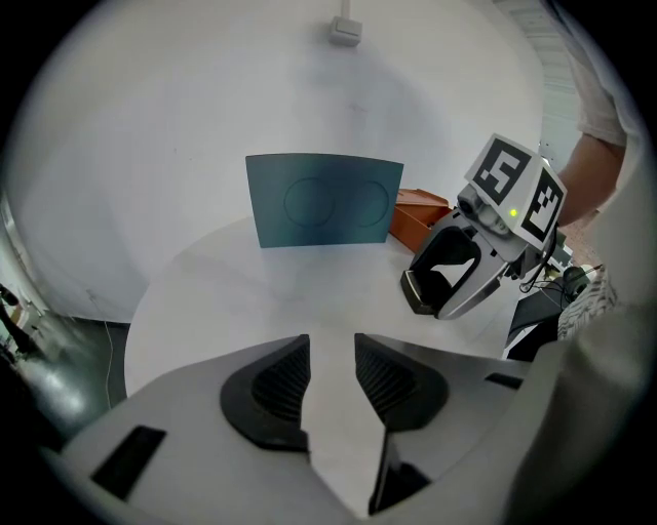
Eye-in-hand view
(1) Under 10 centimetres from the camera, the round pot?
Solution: no round pot visible
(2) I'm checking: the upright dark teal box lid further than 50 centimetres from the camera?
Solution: no
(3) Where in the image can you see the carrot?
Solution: not in frame
